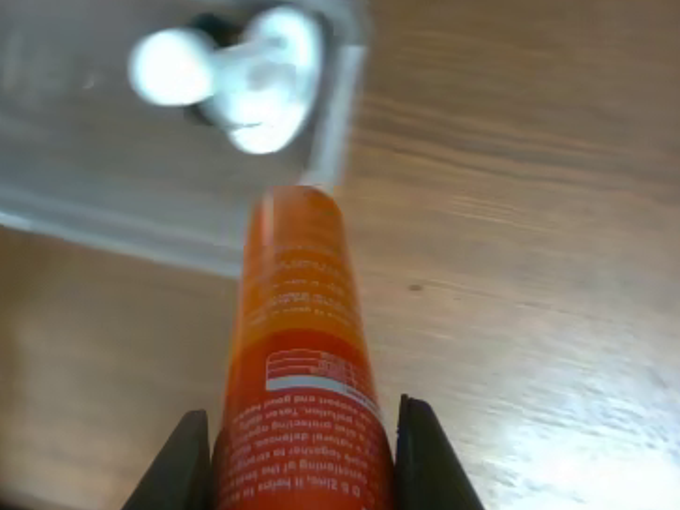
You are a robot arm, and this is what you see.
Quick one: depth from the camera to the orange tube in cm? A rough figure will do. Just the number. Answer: 10
